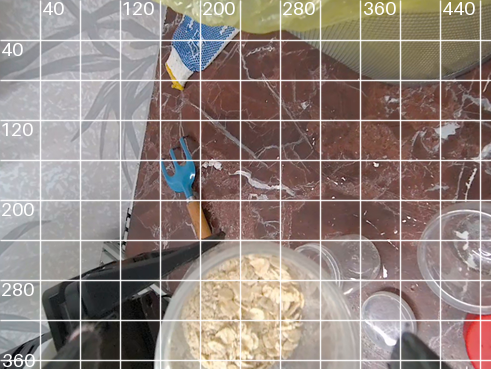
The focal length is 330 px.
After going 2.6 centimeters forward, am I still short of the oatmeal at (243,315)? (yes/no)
yes
